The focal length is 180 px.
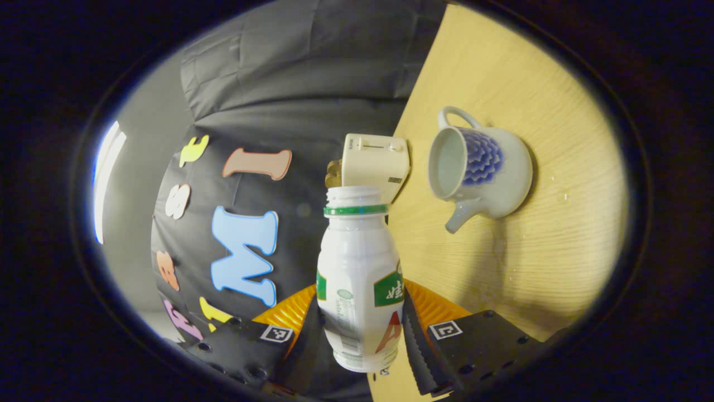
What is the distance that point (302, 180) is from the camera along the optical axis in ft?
2.078

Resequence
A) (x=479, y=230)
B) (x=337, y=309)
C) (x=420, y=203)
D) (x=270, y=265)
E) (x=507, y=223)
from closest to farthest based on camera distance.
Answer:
(x=337, y=309) → (x=507, y=223) → (x=479, y=230) → (x=420, y=203) → (x=270, y=265)

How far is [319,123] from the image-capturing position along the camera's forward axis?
2.372 ft

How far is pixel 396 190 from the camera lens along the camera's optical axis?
1.621 ft

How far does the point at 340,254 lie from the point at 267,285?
575 millimetres

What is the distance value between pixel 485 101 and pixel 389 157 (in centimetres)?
28.5

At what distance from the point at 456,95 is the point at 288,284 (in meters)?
0.696

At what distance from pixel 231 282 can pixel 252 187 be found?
1.367 feet

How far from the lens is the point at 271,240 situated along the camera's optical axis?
542 mm

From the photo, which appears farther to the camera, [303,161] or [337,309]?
[303,161]

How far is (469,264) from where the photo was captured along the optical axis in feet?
0.543

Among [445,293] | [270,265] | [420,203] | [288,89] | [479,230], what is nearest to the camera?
[479,230]

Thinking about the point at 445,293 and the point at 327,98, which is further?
the point at 327,98

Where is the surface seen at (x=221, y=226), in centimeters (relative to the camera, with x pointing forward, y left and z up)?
(52.6, 52.4, -9.4)

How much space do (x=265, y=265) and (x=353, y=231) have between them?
22.24 inches

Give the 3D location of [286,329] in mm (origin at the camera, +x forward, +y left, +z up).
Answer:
(62, 36, -69)

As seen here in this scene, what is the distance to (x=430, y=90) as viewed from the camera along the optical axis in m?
0.303

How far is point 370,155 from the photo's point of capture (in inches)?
15.97

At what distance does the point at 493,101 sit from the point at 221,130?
1.112 m

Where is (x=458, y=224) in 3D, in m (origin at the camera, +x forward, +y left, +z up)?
(0.122, -0.074, -0.017)

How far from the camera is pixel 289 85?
610 millimetres

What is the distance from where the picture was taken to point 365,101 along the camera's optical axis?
26.84 inches

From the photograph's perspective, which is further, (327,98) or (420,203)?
(327,98)
